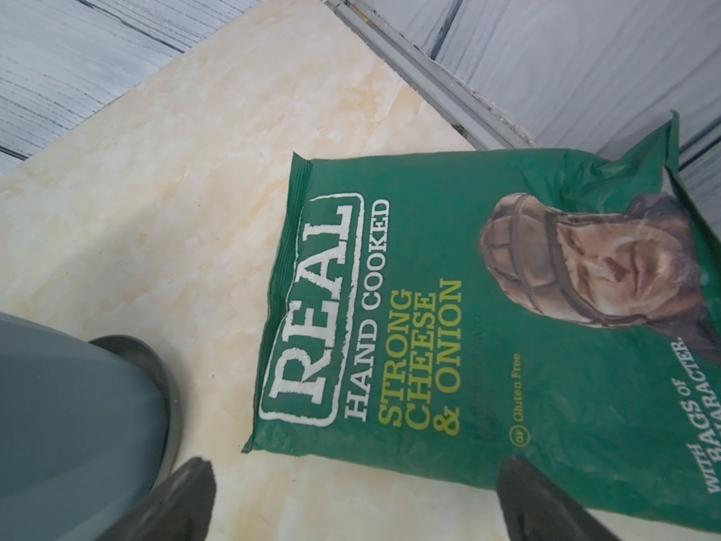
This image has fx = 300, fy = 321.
The green crisp bag near (489, 304) is less than 3 in from camera, true? No.
Which is farther away in this picture, the spot at pixel (106, 494) or the grey pot near (21, 411)? Answer in a sentence. My answer is the spot at pixel (106, 494).
delta depth the spot at pixel (161, 70) vs the spot at pixel (330, 378)? Answer in a sentence. I'd say 8.0 in.
What's farther from the viewpoint: the spot at pixel (386, 128) or the spot at pixel (664, 369)? Answer in a sentence. It's the spot at pixel (386, 128).
